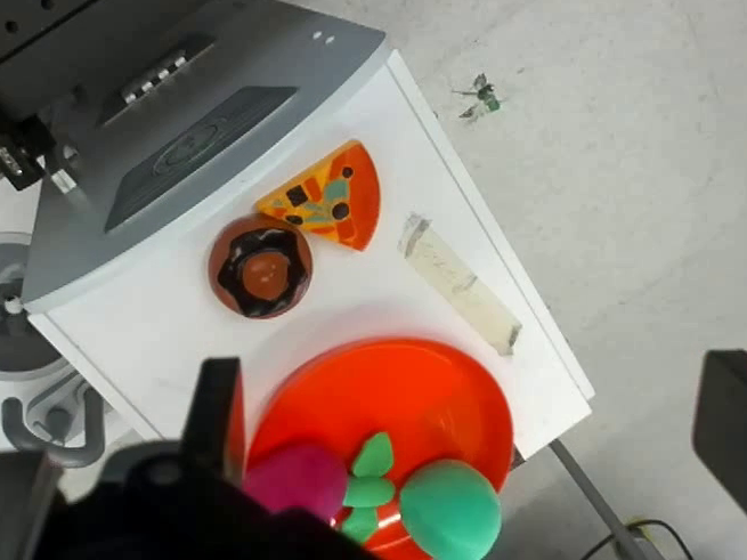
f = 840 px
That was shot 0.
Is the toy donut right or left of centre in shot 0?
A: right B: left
B
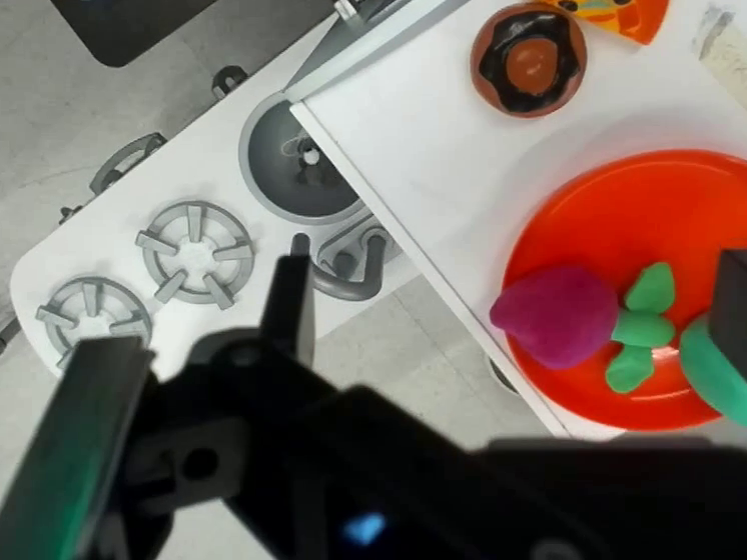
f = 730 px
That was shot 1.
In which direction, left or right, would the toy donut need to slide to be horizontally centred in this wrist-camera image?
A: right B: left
B
